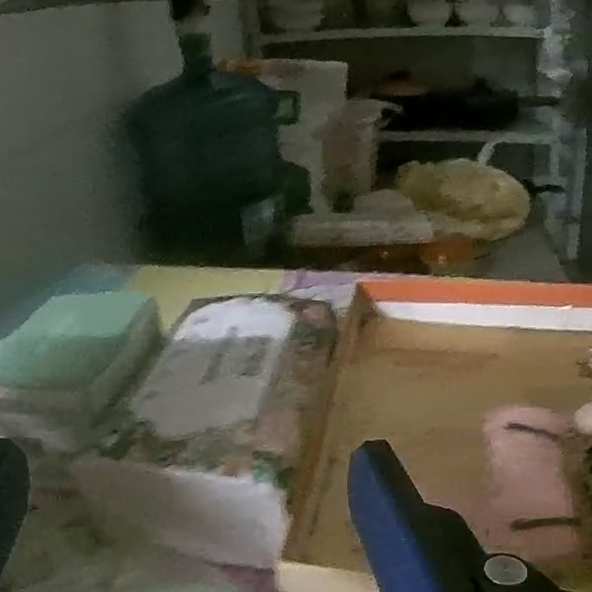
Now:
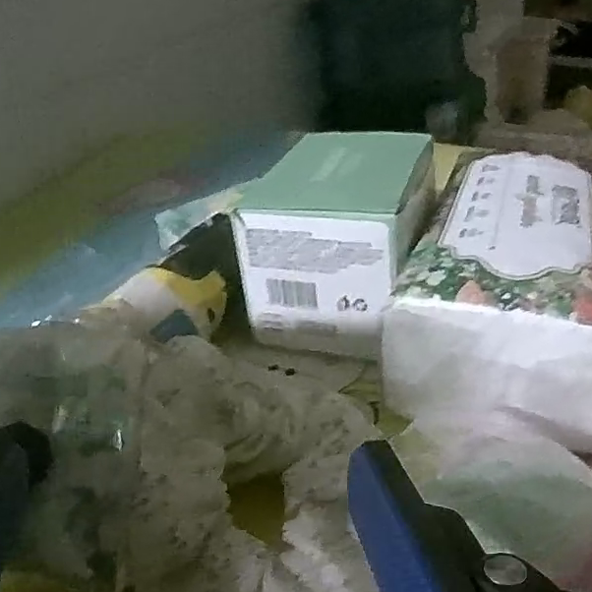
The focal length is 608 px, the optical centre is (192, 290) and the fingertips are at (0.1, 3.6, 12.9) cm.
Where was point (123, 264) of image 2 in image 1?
out of view
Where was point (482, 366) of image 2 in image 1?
[149, 512]
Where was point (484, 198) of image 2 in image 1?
[178, 356]
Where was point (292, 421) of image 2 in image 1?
[13, 554]
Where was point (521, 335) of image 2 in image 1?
[175, 487]
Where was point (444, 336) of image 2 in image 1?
[116, 490]
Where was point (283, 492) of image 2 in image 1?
out of view
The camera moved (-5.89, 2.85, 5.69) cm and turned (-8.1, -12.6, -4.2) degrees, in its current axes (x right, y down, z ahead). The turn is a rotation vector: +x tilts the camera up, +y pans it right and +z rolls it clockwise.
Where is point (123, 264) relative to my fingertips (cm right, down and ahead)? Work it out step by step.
In image 1: out of view, so can't triangulate
Depth ≈ 34.7 cm
Right of the camera = (x - centre x) × depth / focal length = (123 - 192) × 34.7 / 608 = -3.9 cm
Down from the camera = (y - centre y) × depth / focal length = (264 - 290) × 34.7 / 608 = -1.5 cm
From the fingertips = (right, down, depth) - fingertips = (-3.9, -1.5, 34.7) - (0.1, 3.6, 12.9) = (-4.0, -5.1, 21.8) cm
Between the fingers? no
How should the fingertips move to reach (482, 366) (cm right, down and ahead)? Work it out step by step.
In image 1: (149, 512)
Lens distortion: too large to triangulate
Depth ≈ 17.1 cm
Right of the camera ≈ 8.9 cm
Down from the camera ≈ 2.3 cm
From the fingertips = (right, down, depth) - fingertips = (8.9, 2.3, 17.1) - (0.1, 3.6, 12.9) = (8.8, -1.3, 4.2) cm
Between the fingers? no
